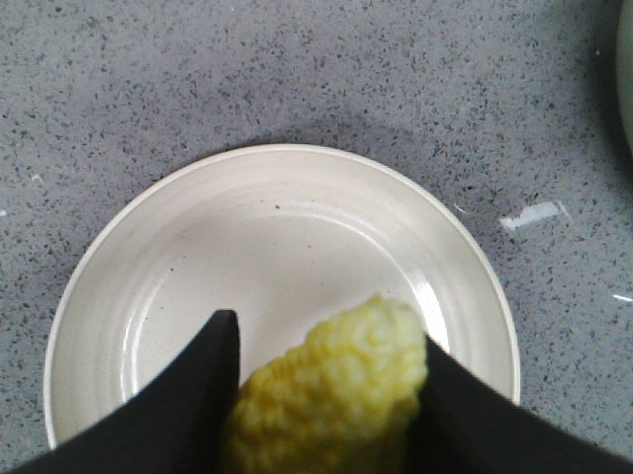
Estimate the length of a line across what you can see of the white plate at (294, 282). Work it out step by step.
Actual size: about 17.7 cm
Edge pixels: (59, 305), (487, 264)
Size in the image = sqrt((487 - 59)^2 + (305 - 264)^2) = 430 px
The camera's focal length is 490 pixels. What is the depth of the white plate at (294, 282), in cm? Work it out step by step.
Depth = focal length * actual size / size in the image = 490 * 17.7 / 430 = 20.2 cm
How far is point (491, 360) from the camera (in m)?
0.215
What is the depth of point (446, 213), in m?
0.210
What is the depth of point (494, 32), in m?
0.240
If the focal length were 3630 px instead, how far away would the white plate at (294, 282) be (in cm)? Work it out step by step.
Depth = focal length * actual size / size in the image = 3630 * 17.7 / 430 = 149.4 cm
